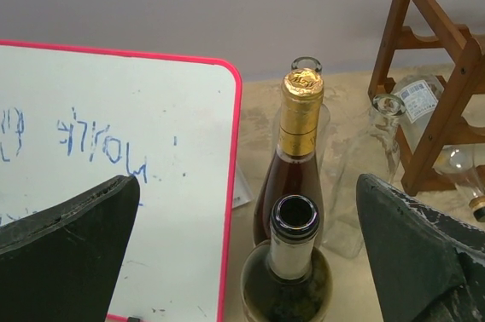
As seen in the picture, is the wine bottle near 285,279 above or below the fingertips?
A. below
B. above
A
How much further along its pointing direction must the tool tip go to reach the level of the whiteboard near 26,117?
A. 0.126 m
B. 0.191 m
B
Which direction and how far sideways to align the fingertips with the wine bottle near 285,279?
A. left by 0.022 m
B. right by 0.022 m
B
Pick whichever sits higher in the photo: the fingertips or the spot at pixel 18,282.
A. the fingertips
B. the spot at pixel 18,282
A
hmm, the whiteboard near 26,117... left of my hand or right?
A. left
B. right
A
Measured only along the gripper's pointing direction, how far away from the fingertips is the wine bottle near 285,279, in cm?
0.9 cm
